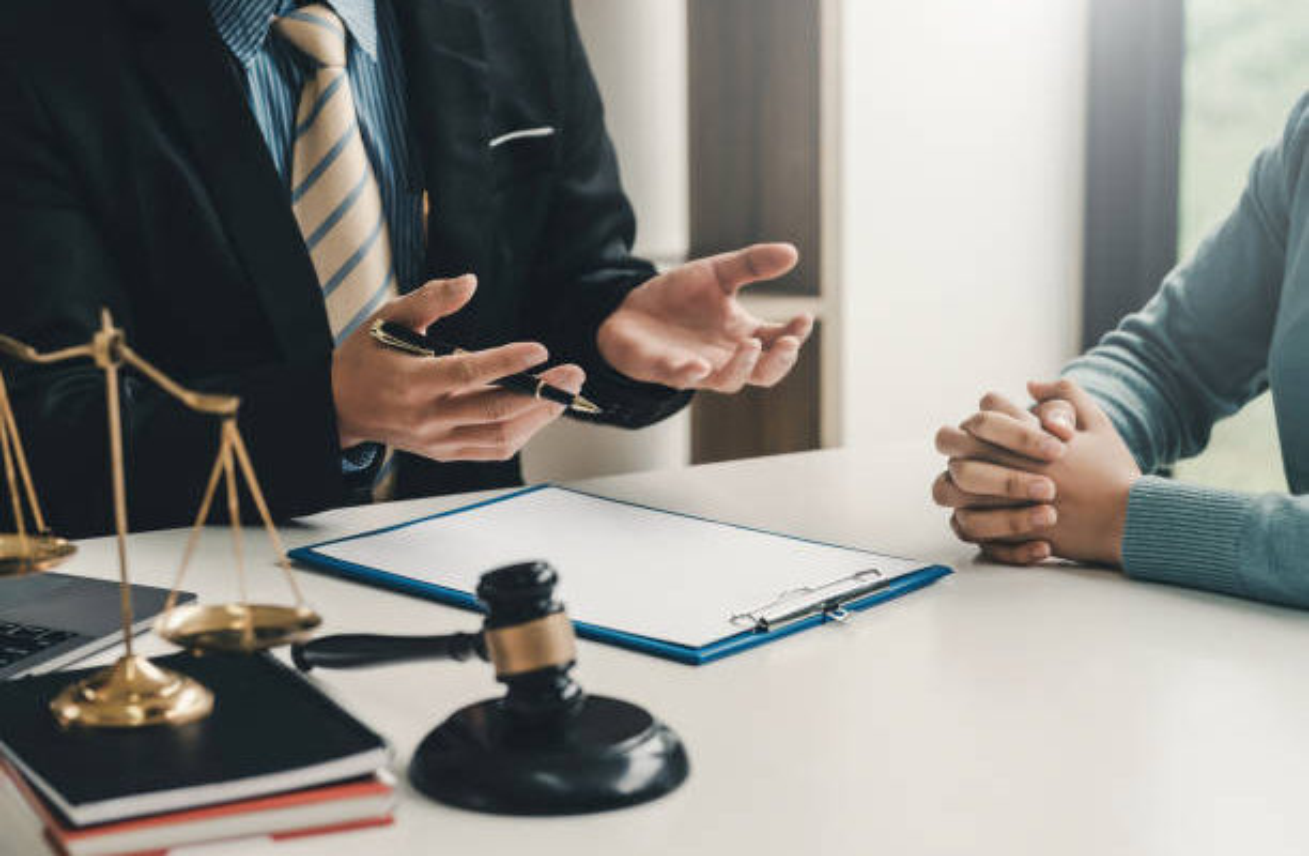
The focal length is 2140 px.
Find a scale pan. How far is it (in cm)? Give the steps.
Location: (236, 625)
Edge pixels: (155, 628), (321, 621)
Size in pixels = √((321 − 155)² + (628 − 621)²) = 166 px
Physical size ≈ 5.8 cm
Distance from the camera = focal length × physical size / size in pixels = 2140 × 5.8 / 166 = 74.8 cm
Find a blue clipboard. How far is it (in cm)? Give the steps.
Location: (604, 632)
Edge pixels: (289, 555), (944, 574)
Size in pixels = √((944 − 289)² + (574 − 555)²) = 655 px
Physical size ≈ 31.0 cm
Distance from the camera = focal length × physical size / size in pixels = 2140 × 31.0 / 655 = 101.3 cm
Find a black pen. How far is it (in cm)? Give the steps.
Location: (507, 381)
Edge pixels: (368, 328), (602, 411)
Size in pixels = √((602 − 368)² + (411 − 328)²) = 248 px
Physical size ≈ 12.9 cm
Distance from the camera = focal length × physical size / size in pixels = 2140 × 12.9 / 248 = 111.3 cm
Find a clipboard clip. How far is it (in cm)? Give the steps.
Location: (811, 602)
Edge pixels: (736, 625), (886, 578)
Size in pixels = √((886 − 736)² + (625 − 578)²) = 157 px
Physical size ≈ 7.2 cm
Distance from the camera = focal length × physical size / size in pixels = 2140 × 7.2 / 157 = 98.1 cm
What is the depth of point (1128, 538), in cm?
105.5
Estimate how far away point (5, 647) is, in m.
0.918
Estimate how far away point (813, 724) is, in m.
0.858
